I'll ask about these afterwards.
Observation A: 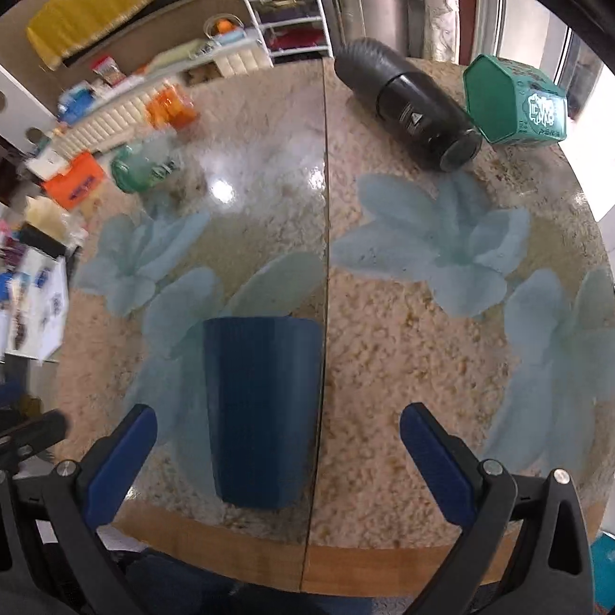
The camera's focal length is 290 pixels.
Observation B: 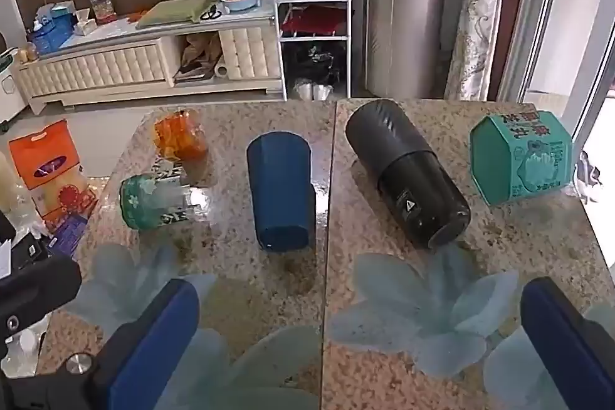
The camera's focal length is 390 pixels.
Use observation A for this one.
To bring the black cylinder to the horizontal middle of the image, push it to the left.
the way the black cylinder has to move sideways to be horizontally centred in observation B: left.
